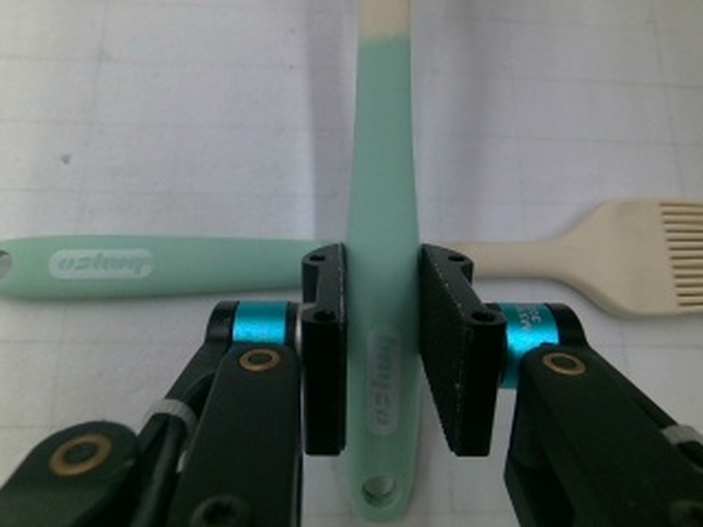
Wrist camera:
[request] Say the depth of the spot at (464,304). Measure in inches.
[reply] 2.9 inches.
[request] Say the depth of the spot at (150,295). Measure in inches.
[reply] 4.6 inches.
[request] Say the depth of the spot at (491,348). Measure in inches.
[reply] 2.7 inches.
